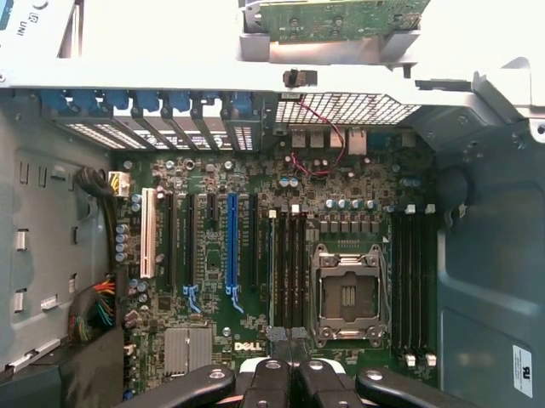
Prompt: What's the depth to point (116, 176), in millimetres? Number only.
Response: 312

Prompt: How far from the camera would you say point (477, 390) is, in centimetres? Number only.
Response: 28.1

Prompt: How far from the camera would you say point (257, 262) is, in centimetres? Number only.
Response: 33.6

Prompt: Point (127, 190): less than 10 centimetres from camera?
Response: nope

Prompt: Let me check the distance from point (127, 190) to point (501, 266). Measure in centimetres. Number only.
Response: 33.5

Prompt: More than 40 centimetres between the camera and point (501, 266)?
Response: nope

